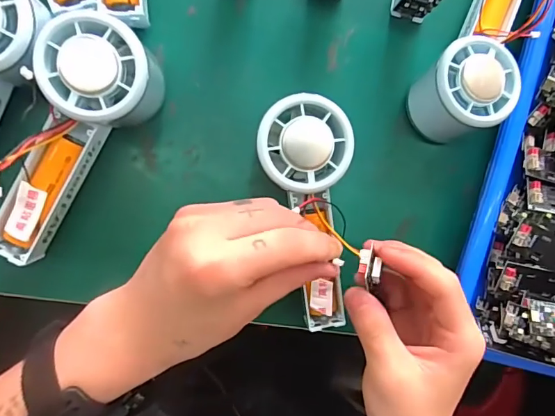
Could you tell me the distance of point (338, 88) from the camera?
1.067 feet

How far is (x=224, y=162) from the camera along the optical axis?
32.1 cm

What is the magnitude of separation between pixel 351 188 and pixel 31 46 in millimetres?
210

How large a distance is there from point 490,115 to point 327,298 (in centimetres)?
15.9

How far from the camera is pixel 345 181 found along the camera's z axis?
324mm

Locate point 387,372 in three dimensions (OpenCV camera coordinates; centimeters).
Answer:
(6.3, 9.4, 24.3)

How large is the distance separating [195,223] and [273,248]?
1.57 inches

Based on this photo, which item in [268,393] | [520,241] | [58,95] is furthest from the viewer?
[268,393]

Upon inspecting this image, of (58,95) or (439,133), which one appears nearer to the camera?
(58,95)

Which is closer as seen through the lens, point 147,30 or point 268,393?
point 147,30

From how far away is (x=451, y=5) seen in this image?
0.323m

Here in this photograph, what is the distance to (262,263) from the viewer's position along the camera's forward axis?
21.6 centimetres

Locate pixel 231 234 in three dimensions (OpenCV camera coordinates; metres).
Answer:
(-0.022, 0.013, 0.222)

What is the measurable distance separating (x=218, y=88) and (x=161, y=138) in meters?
0.052

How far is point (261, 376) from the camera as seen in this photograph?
0.383 m

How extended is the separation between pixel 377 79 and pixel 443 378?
211 millimetres

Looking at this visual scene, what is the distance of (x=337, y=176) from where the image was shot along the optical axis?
268mm

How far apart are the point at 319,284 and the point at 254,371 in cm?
13.6

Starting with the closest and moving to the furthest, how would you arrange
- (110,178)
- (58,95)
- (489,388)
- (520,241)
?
(58,95) → (520,241) → (110,178) → (489,388)

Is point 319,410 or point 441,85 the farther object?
point 319,410

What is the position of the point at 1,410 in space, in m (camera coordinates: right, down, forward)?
(-0.148, 0.110, 0.255)

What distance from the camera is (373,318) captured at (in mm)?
247

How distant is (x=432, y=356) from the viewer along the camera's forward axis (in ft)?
0.801
